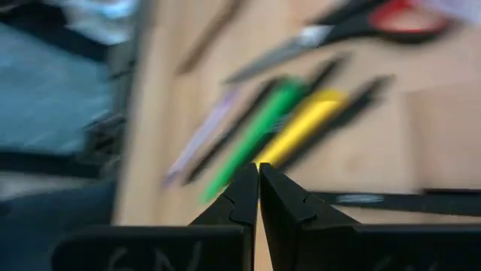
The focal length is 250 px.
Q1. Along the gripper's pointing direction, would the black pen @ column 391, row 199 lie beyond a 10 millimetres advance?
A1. yes

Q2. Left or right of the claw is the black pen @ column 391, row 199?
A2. right

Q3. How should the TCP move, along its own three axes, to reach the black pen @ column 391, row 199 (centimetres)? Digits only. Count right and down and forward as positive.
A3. (+8.1, +3.3, +2.9)

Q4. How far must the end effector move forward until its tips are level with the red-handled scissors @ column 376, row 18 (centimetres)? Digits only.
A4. 10.2

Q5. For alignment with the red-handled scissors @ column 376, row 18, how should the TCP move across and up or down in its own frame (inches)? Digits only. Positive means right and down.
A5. (+3.6, -2.9)

